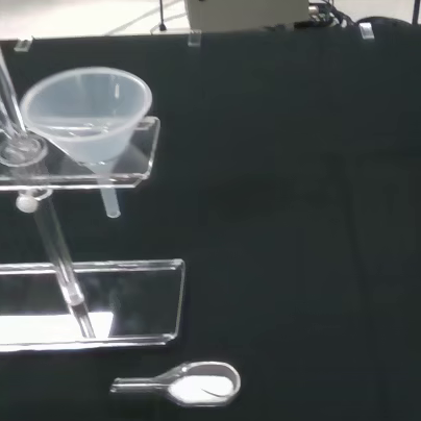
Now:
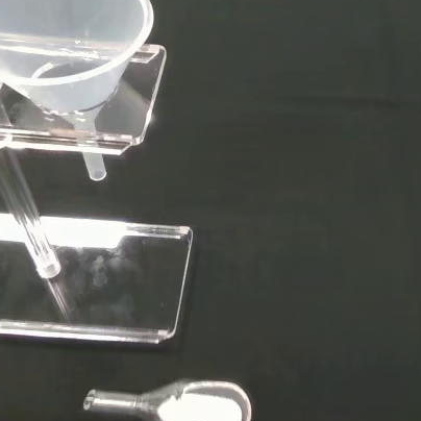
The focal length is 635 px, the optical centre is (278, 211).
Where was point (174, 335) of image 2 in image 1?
[176, 336]
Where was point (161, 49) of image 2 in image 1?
[156, 119]
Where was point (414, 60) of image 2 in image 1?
[349, 125]
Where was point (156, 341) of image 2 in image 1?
[163, 343]
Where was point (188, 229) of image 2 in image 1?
[180, 261]
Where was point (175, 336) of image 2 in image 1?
[177, 337]
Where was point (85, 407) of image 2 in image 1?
[112, 391]
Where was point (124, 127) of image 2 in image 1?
[133, 169]
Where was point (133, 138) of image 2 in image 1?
[141, 174]
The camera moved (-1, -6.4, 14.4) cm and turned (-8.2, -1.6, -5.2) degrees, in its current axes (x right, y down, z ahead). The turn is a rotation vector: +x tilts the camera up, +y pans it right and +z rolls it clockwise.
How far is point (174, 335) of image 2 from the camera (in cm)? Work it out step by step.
Same point in image 1: (176, 336)
Lens distortion: small
Corrected for the turn = (176, 336) rotated by (8.2, 1.6, 5.2) degrees = (189, 235)
Parallax in y = 235 − 335 = -100 px
Pixels from centre = 235 − 211 = 24 px
Depth = (focal length × move down − pixels from centre × move ahead) / parallax = (635 × (-6.4) − 24 × 14.4) / (-100) = (-4064 − 345.6) / (-100) = -4409.6 / (-100) = 44.1 cm
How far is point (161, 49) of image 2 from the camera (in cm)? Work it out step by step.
Same point in image 1: (156, 119)
Lens distortion: small
Corrected for the turn = (156, 119) rotated by (8.2, 1.6, 5.2) degrees = (184, 14)
Parallax in y = 14 − 49 = -35 px
Pixels from centre = 14 − 211 = -197 px
Depth = (focal length × move down − pixels from centre × move ahead) / parallax = (635 × (-6.4) − (-197) × 14.4) / (-35) = (-4064 − (-2836.8)) / (-35) = -1227.2 / (-35) = 35.1 cm
